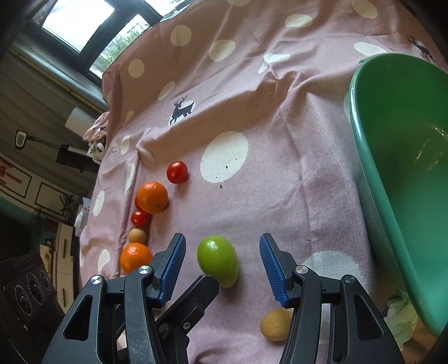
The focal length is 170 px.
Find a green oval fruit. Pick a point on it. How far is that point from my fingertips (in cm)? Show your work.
Where the fingertips would meet: pixel (224, 239), depth: about 12.9 cm
Green oval fruit: pixel (217, 260), depth: about 12.4 cm
Ahead = object depth - fingertip depth = 12.4 - 12.9 = -0.5 cm
Right of the fingertips: about -0.5 cm
Down from the fingertips: about 1.6 cm
Total distance = sqrt(ahead^2 + right^2 + down^2) = sqrt((-0.5)^2 + (-0.5)^2 + 1.6^2) = 1.7 cm
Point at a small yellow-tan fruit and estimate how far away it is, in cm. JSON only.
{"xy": [276, 324], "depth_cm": 8.6}
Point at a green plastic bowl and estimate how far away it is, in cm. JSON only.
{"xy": [364, 157], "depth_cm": 5.1}
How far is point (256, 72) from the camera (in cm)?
22.8
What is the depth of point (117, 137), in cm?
46.3
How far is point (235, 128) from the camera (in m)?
0.207
